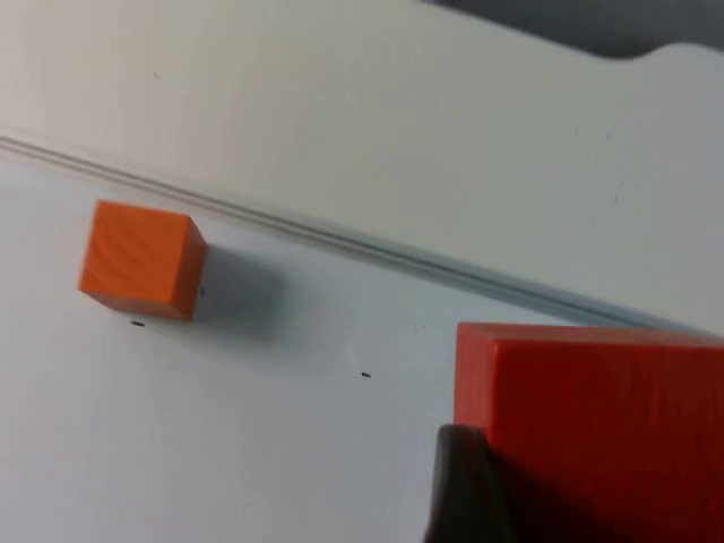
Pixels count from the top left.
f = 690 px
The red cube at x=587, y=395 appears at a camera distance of 10.5 cm.
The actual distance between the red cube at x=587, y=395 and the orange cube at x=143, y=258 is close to 29.6 cm.
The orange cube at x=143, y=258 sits 35.9 cm from the camera.
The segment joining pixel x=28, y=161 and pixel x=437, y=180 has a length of 24.7 cm.
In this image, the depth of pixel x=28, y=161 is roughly 41.6 cm.
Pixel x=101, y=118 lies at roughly 42.6 cm from the camera.
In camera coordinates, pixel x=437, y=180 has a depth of 43.0 cm.
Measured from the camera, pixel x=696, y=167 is 43.9 cm away.
